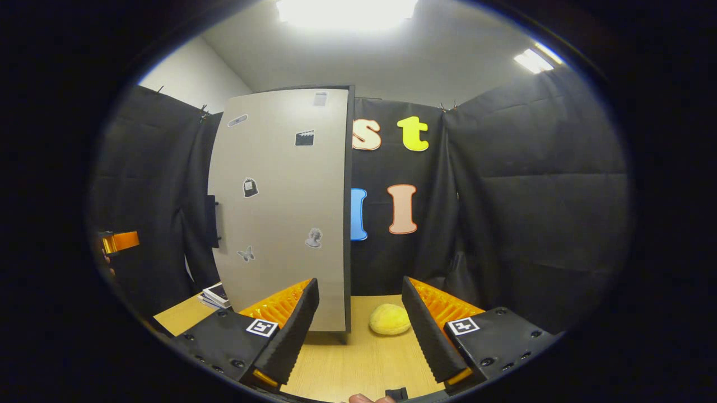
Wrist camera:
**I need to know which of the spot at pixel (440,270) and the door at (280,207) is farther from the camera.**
The more distant is the spot at pixel (440,270).

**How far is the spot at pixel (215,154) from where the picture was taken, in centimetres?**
Its depth is about 30.8 cm.

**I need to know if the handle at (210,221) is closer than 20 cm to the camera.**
No.

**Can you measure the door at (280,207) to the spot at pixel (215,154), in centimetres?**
Just about 23.2 cm.

